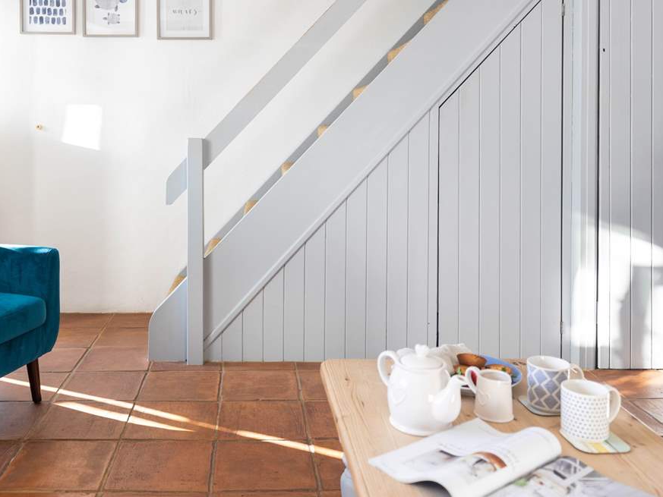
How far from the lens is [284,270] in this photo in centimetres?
312

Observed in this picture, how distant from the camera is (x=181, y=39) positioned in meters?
3.97

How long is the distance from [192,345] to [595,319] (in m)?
1.76

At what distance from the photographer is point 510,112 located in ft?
10.3

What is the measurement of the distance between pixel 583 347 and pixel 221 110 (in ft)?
7.51

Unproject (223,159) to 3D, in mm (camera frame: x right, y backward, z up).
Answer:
(-623, -4045, 513)

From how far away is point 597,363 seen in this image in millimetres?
3147

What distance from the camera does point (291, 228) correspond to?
311 cm

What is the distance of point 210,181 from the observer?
406 centimetres

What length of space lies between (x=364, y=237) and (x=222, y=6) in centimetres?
175

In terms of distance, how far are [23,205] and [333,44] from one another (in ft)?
6.60

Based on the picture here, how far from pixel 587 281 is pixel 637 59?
965mm

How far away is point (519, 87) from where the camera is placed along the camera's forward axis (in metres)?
3.12

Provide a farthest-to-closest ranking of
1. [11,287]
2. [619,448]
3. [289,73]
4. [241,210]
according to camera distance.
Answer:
[241,210], [289,73], [11,287], [619,448]

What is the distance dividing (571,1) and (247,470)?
2.36m

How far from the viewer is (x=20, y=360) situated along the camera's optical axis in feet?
7.69

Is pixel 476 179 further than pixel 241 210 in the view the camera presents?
No

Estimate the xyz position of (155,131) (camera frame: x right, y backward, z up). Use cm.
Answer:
(-102, -402, 68)

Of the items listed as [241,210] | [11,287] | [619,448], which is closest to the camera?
[619,448]

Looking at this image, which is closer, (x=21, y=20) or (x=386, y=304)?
(x=386, y=304)

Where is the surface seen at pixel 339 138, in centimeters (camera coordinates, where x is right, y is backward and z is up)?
(3, -310, 48)

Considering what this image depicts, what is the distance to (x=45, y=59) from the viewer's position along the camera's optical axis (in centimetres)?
392
